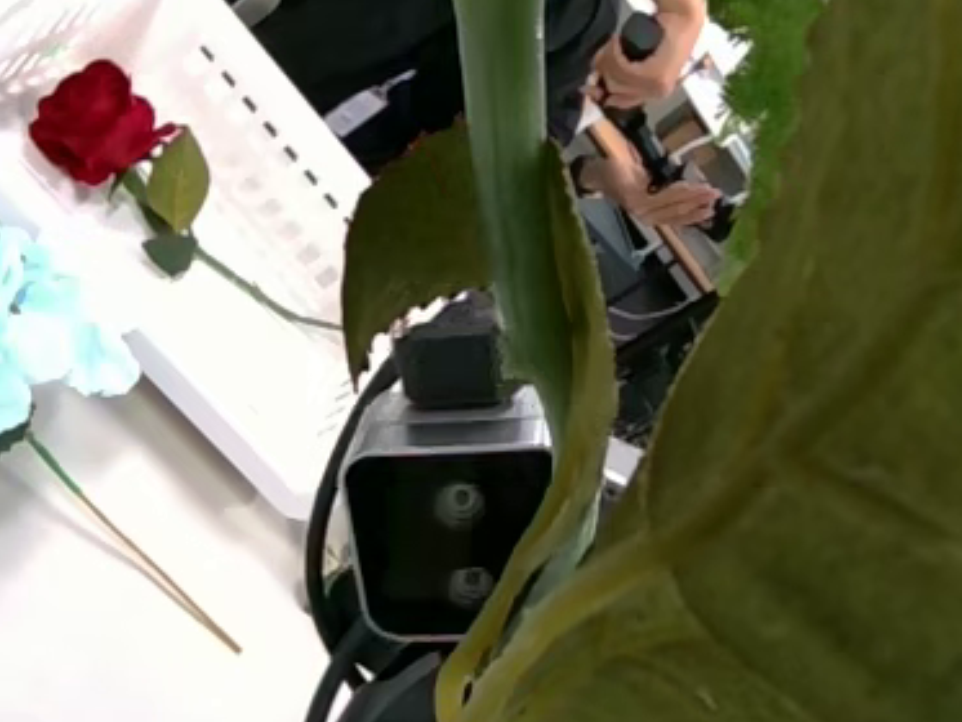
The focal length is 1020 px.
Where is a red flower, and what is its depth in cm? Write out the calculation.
Pixel: (94, 125)
Endpoints: (61, 86), (131, 164)
Span in pixels = √((131 − 61)² + (164 − 86)²) = 105 px
Physical span ≈ 6.5 cm
Depth = focal length × physical span ÷ span in pixels = 1020 × 6.5 ÷ 105 = 63.1 cm
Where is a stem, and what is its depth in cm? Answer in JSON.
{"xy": [166, 584], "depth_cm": 56.6}
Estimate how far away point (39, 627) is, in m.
0.484
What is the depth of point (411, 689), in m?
0.216
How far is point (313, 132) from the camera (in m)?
0.819
